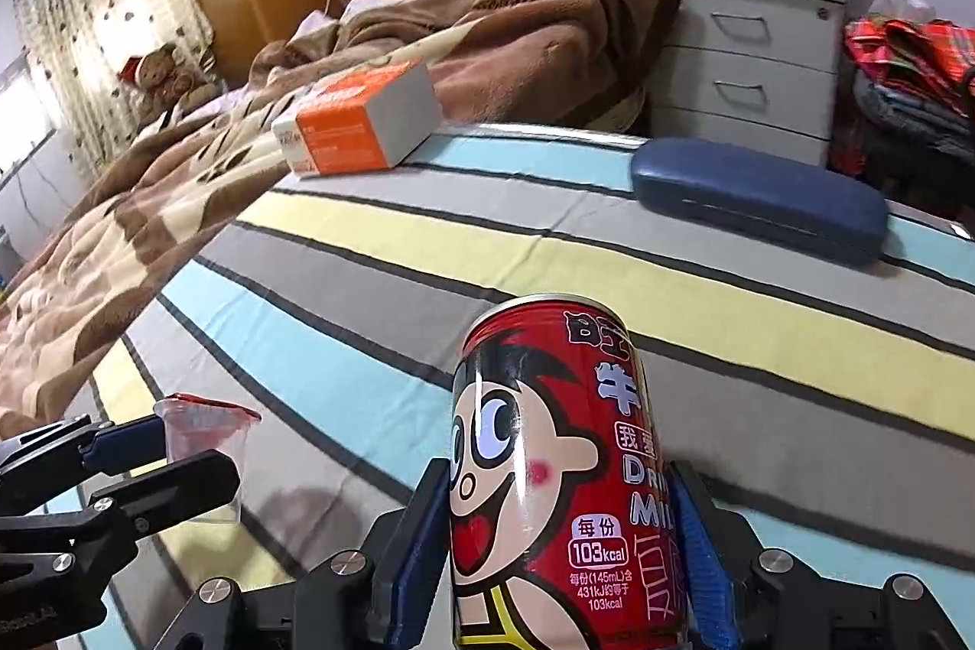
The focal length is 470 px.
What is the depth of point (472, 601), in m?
0.082
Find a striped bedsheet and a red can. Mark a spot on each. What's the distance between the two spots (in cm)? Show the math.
Striped bedsheet: at (840, 405), depth ≈ 15.7 cm
Red can: at (567, 578), depth ≈ 7.9 cm
Difference across the image ≈ 11.0 cm
Depth difference = 15.7 - 7.9 = 7.8 cm
Total distance = √(difference across the image² + depth difference²) = √(11.0² + 7.8²) = 13.5 cm
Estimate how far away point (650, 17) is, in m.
0.659
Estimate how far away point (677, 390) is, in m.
0.175
